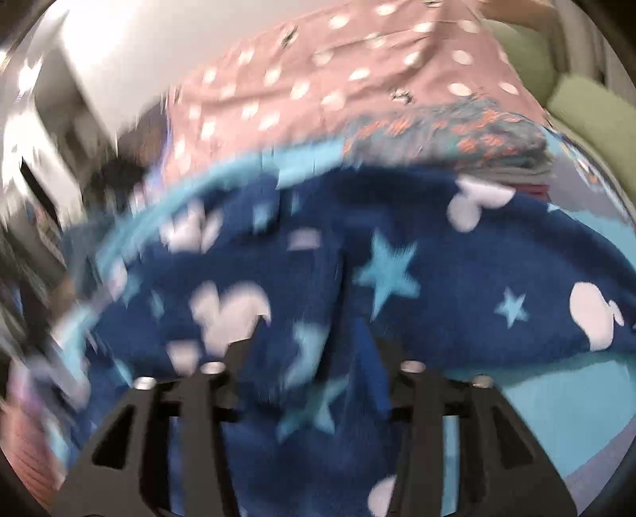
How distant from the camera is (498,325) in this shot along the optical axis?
0.113 meters

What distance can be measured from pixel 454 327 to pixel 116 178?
1.351 meters

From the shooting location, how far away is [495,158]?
0.528 feet

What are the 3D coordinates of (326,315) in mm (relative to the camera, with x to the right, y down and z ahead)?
(8, 36, 154)

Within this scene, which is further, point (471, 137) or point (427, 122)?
point (427, 122)

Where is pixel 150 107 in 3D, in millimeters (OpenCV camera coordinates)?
(-882, -815, 902)

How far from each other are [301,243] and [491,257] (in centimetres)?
15.7

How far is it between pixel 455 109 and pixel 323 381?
0.301 meters

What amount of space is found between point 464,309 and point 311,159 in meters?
0.502

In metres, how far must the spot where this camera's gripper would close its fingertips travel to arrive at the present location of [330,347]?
0.027

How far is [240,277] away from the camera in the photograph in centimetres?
21.4

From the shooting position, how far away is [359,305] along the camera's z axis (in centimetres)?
15.7

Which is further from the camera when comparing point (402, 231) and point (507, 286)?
point (402, 231)

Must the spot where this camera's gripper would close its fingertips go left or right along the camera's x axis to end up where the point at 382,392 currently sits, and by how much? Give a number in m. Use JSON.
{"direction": "right", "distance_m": 0.020}

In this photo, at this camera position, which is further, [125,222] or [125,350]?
[125,222]

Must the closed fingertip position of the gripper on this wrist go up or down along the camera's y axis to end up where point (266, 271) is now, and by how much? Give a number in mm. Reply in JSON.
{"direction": "up", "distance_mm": 26}

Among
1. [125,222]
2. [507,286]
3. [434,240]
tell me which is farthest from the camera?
[125,222]

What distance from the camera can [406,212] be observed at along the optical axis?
18.2 cm

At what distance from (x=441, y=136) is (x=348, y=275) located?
0.516 ft

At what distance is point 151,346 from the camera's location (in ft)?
0.644

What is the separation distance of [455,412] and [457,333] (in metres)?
0.072

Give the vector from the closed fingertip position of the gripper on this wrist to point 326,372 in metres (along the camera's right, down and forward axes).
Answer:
(0.006, 0.032, 0.008)

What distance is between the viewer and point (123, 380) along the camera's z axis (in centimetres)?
17.6

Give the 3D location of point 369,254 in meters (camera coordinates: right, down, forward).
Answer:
(0.040, -0.004, 0.177)

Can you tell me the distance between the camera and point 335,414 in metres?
0.116

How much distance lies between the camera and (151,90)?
0.896 metres

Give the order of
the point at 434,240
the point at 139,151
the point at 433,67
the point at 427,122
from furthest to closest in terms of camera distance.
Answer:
1. the point at 139,151
2. the point at 433,67
3. the point at 427,122
4. the point at 434,240
